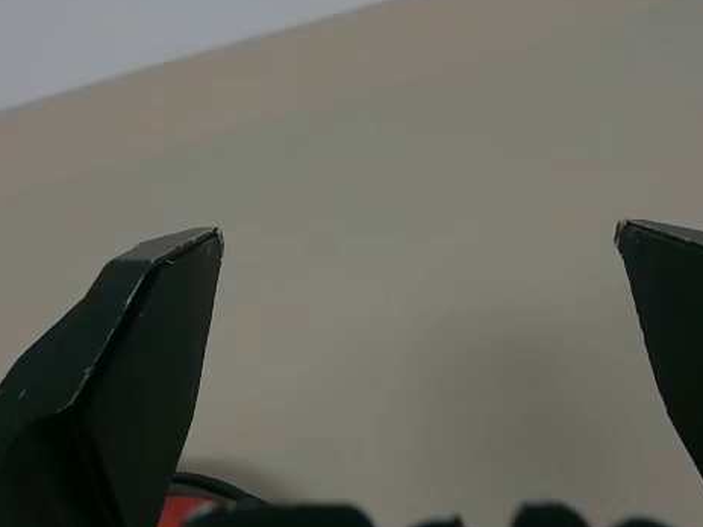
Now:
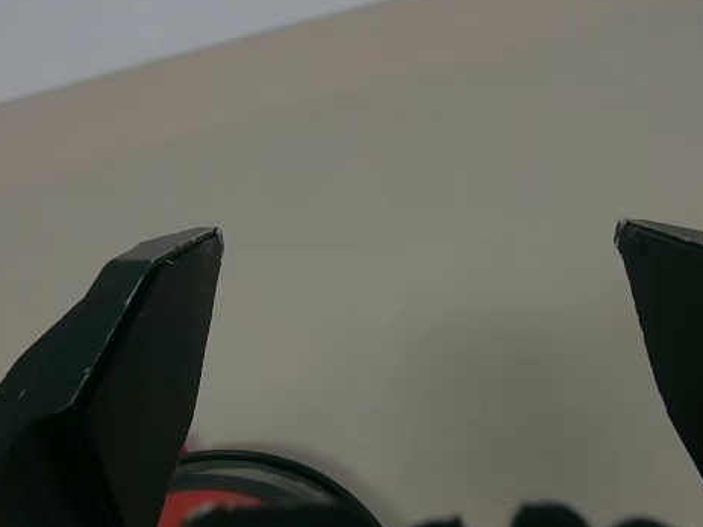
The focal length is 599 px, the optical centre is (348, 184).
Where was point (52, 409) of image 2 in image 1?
on the gripper
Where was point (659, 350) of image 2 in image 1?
on the gripper
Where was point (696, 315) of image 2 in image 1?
on the gripper
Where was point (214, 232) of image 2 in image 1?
on the gripper
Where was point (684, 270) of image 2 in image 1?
on the gripper
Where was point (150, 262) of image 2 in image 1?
on the gripper
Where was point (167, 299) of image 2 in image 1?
on the gripper
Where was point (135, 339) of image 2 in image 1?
on the gripper
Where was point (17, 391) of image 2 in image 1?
on the gripper
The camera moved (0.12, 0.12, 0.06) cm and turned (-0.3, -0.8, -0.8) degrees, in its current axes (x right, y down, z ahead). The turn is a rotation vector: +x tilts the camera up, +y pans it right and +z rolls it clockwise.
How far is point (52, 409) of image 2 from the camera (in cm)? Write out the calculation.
Match in image 1: it moves with the camera, so can't triangulate
Depth by eye: about 5.6 cm
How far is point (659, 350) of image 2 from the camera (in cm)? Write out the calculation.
Match in image 1: it moves with the camera, so can't triangulate
Depth by eye: about 8.8 cm
